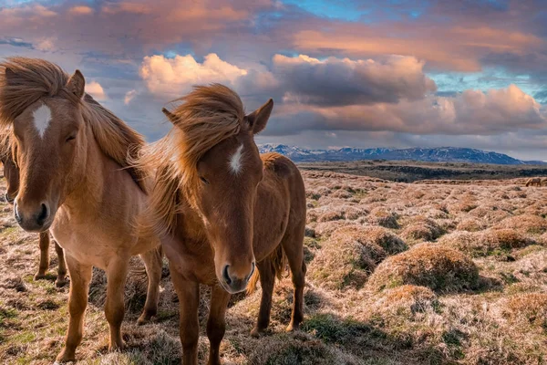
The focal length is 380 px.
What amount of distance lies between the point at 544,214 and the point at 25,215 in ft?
55.6

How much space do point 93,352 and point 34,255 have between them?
17.5ft

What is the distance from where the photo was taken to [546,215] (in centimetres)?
1438

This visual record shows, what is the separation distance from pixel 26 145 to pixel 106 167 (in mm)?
1247

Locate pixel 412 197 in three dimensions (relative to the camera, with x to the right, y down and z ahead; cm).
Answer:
(846, 92, 2295)

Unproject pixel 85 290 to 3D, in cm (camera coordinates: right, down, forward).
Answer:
(-237, 136, 474)

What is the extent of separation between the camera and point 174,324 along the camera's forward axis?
5.73 metres

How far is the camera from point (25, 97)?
346 centimetres

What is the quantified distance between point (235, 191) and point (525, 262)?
7.80 m

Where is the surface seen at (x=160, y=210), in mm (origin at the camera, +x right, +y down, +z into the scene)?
(-1109, 274, 3717)

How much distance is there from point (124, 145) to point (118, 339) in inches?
95.8

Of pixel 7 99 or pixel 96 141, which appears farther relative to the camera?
pixel 96 141

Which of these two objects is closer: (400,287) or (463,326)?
(463,326)

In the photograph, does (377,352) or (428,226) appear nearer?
(377,352)

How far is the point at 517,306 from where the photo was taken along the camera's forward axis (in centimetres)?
562

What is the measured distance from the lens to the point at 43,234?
7430mm

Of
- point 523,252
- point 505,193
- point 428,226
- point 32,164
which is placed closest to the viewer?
point 32,164

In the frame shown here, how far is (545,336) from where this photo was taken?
5043 millimetres

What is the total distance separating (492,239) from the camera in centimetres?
962

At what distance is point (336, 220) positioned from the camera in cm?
1325

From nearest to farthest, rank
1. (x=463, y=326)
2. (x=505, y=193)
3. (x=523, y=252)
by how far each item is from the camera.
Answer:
1. (x=463, y=326)
2. (x=523, y=252)
3. (x=505, y=193)

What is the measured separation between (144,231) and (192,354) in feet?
4.72

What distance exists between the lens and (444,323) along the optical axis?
5.29 m
